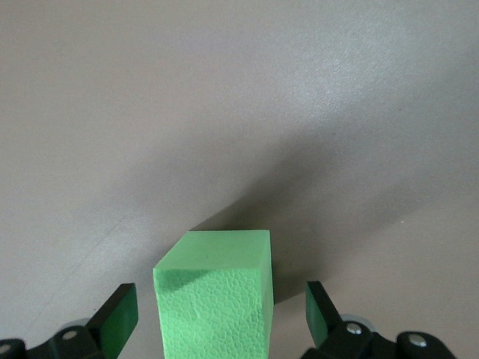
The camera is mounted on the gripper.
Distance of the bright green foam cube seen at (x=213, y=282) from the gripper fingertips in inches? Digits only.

0.6

